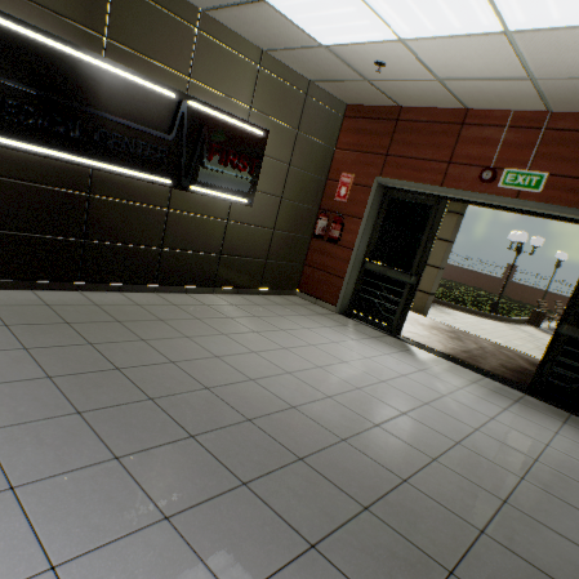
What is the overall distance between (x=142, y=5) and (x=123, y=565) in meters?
4.99

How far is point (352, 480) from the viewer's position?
2481mm

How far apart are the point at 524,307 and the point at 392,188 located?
19.2 m

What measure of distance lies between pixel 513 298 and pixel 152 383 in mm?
28665

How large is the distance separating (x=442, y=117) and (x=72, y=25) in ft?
15.4

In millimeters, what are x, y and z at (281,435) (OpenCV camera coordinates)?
(-56, 1025, 2783)

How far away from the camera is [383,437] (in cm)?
314

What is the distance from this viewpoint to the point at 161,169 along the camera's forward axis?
5035mm

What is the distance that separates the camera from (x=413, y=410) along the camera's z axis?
3829mm

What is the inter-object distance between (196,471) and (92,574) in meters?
0.78

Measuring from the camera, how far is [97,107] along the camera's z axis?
4326 millimetres

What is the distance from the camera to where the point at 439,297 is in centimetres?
1755

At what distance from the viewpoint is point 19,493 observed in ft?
5.59

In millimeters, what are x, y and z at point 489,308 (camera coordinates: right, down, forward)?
(8382, 927, 17866)

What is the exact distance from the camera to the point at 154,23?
15.0 ft

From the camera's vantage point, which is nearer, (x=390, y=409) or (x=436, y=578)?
(x=436, y=578)

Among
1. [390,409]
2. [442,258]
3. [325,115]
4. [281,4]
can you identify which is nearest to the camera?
[390,409]

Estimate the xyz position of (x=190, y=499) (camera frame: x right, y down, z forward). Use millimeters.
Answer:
(-499, 1060, 1946)

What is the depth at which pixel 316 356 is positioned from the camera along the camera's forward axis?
15.2 feet

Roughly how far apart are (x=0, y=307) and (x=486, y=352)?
6.97 metres

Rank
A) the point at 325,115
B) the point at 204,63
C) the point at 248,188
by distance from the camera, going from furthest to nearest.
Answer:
the point at 325,115 → the point at 248,188 → the point at 204,63

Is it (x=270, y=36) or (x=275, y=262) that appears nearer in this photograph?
(x=270, y=36)

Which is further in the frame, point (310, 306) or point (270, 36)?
point (310, 306)
